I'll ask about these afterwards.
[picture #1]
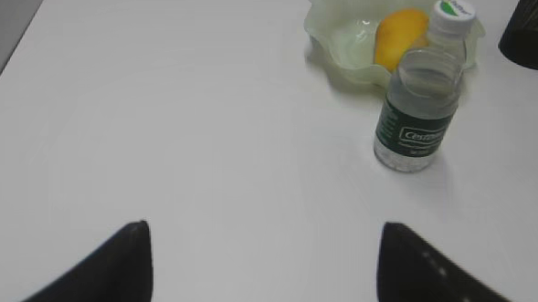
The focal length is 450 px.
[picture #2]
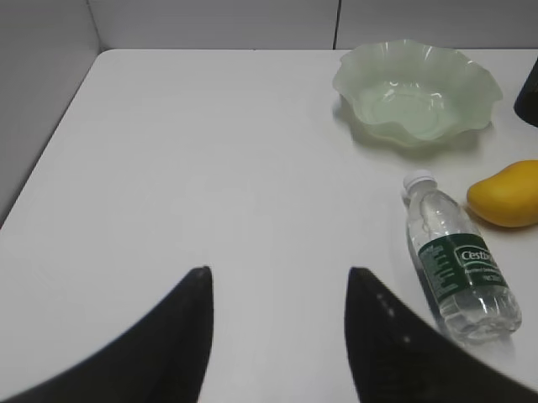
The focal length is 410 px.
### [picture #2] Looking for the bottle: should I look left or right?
right

